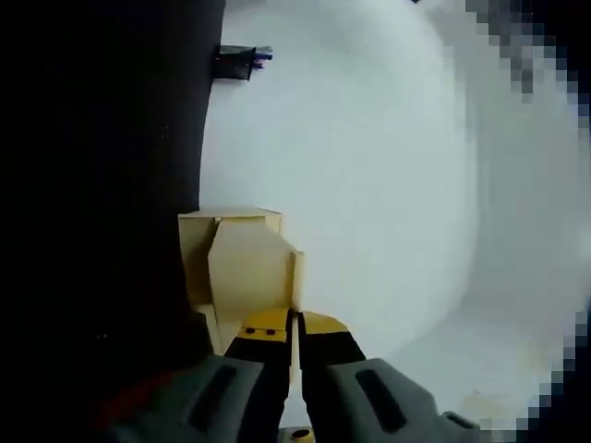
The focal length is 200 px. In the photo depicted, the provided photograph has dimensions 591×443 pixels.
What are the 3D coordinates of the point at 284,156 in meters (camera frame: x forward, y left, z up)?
(0.476, 0.036, 0.166)

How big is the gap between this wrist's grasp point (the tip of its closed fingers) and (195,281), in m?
0.182

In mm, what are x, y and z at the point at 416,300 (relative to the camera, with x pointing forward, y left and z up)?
(735, -539, -361)

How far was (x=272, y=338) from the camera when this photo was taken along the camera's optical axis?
7.5 cm

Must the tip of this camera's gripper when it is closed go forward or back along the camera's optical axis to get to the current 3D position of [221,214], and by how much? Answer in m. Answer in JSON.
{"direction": "forward", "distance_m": 0.134}

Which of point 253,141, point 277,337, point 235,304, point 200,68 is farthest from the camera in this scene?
point 253,141

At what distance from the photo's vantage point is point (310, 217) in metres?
0.516

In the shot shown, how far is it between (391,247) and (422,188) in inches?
11.39

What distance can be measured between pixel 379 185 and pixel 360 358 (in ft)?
1.982

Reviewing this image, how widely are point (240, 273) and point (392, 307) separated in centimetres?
77.3

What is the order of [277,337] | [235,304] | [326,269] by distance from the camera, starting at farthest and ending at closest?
[326,269] → [235,304] → [277,337]

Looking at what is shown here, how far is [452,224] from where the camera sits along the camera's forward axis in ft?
2.603

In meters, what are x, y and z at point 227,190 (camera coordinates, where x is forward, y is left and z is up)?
(0.437, 0.168, 0.074)

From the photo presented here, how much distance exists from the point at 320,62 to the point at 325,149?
325 millimetres

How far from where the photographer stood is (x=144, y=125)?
0.098 metres

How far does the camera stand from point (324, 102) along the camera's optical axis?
498 millimetres

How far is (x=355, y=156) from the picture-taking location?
54.7 centimetres

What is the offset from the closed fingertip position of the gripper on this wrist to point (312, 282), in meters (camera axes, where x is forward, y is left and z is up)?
(0.411, -0.041, -0.121)

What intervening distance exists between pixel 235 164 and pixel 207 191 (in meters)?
0.093

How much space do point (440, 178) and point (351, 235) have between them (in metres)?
0.578

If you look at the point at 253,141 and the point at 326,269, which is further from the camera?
the point at 326,269

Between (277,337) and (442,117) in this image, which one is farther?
(442,117)

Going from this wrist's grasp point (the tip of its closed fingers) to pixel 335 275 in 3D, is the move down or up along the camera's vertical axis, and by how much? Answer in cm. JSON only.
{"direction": "down", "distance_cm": 10.7}

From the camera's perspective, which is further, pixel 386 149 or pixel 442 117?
pixel 442 117

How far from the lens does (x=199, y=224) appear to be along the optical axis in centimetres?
23.2

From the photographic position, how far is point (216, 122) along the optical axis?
407 mm

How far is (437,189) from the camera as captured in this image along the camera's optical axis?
71.6 cm
